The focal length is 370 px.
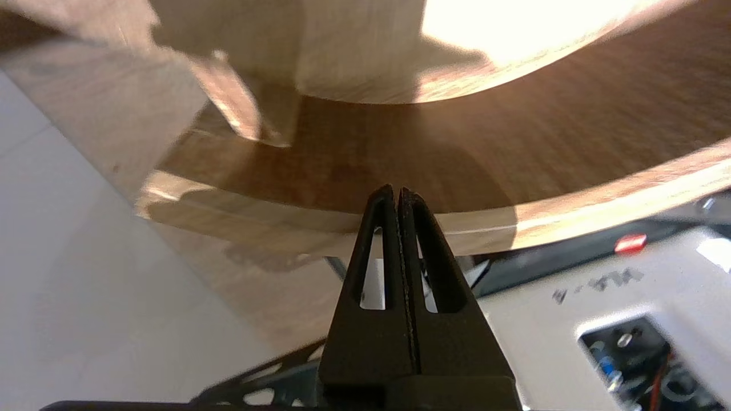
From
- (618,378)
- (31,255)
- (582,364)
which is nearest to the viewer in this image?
(582,364)

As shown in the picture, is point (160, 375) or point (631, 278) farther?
point (160, 375)

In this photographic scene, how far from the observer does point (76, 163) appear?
2.362ft

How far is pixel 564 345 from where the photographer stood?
251 mm

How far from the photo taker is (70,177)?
0.70 meters

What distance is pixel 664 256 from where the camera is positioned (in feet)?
0.90

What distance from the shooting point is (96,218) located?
0.73 meters

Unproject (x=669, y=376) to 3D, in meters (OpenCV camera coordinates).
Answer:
(0.271, 0.149, 0.328)

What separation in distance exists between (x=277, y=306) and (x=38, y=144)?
2.172ft

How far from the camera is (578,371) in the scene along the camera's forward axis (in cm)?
23.2

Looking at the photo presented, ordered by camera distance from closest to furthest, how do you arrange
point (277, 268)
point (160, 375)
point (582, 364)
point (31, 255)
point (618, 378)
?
1. point (582, 364)
2. point (618, 378)
3. point (31, 255)
4. point (160, 375)
5. point (277, 268)

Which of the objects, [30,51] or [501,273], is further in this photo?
[30,51]

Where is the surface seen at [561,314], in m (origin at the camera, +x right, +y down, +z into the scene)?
(0.144, 0.078, 0.272)

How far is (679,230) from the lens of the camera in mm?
286

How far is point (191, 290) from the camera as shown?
925 mm

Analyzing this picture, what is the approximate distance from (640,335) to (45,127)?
0.95 m

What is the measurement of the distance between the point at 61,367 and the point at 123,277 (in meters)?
0.20

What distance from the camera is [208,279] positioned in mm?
995

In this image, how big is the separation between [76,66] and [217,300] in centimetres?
63.0

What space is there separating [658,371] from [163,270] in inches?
35.41

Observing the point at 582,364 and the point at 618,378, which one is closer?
the point at 582,364

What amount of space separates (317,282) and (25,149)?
0.67 metres

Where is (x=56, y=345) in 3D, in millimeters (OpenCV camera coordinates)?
(-478, 211, 570)
